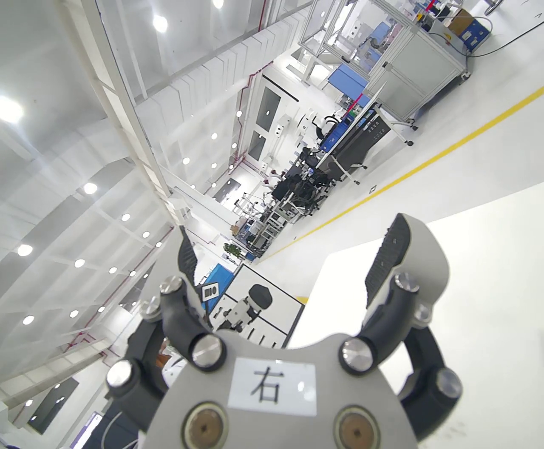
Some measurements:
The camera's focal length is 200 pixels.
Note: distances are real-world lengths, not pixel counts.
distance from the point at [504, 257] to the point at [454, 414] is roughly 219 millimeters
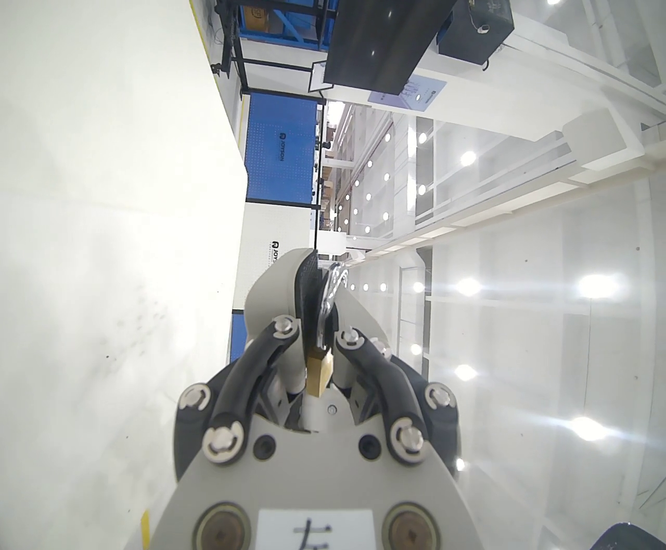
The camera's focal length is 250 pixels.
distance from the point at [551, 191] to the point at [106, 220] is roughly 5155 millimeters
